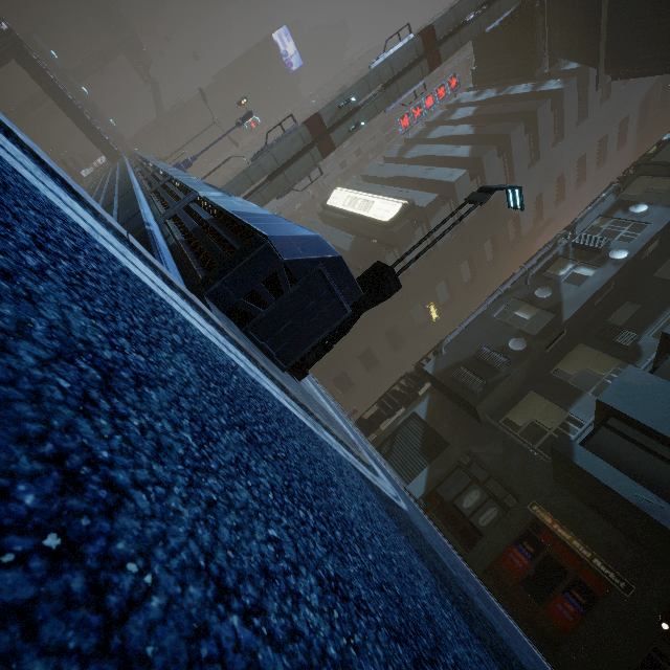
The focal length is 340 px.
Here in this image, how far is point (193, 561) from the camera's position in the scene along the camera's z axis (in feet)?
2.56

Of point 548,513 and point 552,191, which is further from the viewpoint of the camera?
point 552,191

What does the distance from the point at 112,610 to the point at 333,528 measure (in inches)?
57.8

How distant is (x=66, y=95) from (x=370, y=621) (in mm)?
54580

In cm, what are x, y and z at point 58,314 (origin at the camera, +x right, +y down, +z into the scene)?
(-89, -7, 108)

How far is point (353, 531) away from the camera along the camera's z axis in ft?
6.98

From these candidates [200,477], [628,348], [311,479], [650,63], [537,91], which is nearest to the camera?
[200,477]

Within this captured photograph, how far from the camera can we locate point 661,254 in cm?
1492

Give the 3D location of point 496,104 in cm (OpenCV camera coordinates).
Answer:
(1506, -2149, 3119)

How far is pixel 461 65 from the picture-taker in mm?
50781

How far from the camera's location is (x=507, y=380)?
1321 cm

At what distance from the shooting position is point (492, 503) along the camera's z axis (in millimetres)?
12312

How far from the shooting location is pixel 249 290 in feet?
16.1

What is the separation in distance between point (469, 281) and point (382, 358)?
11259mm

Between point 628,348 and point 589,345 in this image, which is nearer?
point 628,348

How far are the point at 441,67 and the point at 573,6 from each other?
1376 inches

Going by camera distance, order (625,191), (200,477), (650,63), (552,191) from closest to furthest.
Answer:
(200,477), (625,191), (650,63), (552,191)

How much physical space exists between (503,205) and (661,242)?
15.5m

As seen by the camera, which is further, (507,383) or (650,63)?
(650,63)

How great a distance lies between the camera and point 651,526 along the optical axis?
26.8 feet

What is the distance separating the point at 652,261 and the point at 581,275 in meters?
3.54

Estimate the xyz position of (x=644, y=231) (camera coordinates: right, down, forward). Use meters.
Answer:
(13.22, -4.41, 14.31)

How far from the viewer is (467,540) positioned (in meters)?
12.0
